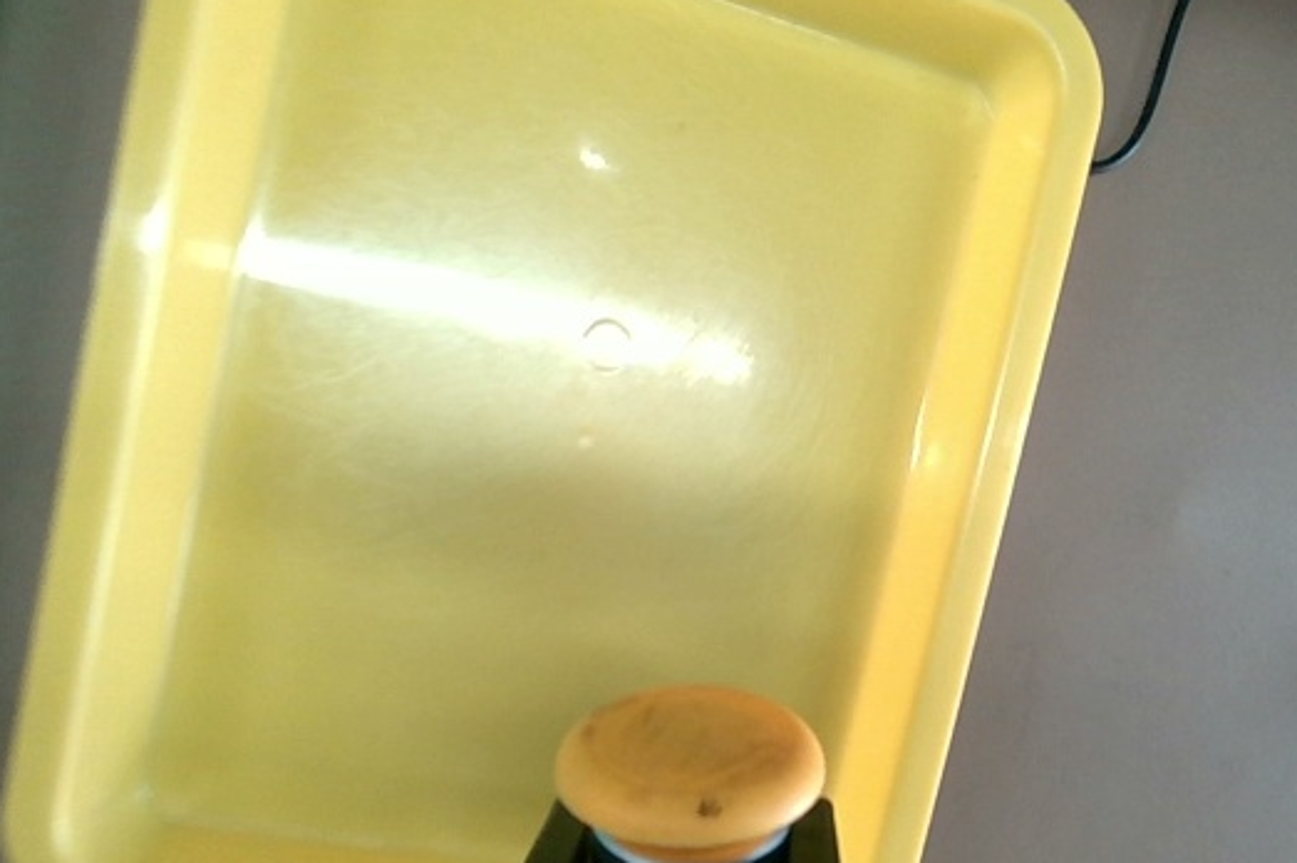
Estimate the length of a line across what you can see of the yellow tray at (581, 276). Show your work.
Actual span: about 26.4 cm
Edge pixels: (85, 356), (1001, 518)
Apparent span = sqrt((1001 - 85)^2 + (518 - 356)^2) = 930 px
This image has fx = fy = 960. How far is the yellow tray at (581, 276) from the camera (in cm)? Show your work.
Distance = focal length * actual span / apparent span = 960 * 26.4 / 930 = 27.3 cm
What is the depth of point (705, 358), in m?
0.308
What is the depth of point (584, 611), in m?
0.309
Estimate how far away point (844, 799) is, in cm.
32.9
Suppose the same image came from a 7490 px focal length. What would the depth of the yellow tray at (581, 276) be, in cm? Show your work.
Distance = focal length * actual span / apparent span = 7490 * 26.4 / 930 = 212.6 cm
